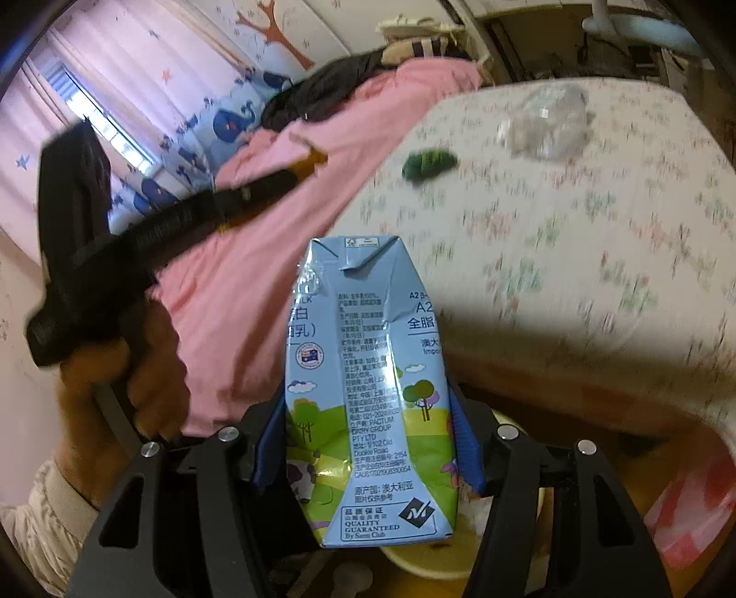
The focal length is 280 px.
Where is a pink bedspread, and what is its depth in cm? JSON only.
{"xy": [226, 293], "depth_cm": 34.8}
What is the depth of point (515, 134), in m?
0.23
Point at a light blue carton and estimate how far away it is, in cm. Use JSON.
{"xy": [371, 468], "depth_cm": 8.3}
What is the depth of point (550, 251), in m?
0.16
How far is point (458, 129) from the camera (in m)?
0.35
